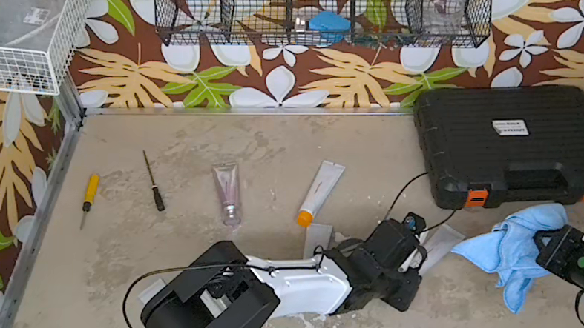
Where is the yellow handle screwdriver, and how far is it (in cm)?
(93, 183), 109.3 cm
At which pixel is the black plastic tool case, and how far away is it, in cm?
(491, 145), 110.2 cm
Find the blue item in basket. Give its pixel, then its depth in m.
(331, 25), 0.963 m
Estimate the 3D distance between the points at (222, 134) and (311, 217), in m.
0.309
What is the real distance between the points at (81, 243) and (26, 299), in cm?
13.2
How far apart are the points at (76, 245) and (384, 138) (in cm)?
66.6
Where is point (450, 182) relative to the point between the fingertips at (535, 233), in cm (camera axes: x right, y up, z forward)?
-7.5, 7.1, 19.6
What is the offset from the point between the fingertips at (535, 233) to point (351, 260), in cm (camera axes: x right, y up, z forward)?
-28.0, -3.4, -3.9
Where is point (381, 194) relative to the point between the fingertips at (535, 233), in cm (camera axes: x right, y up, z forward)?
-19.5, 4.5, 27.3
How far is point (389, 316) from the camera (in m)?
0.929
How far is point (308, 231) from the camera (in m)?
1.030
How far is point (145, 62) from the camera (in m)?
1.169
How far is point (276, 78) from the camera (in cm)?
120.7
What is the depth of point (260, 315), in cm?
51.9
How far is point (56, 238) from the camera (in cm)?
103.7
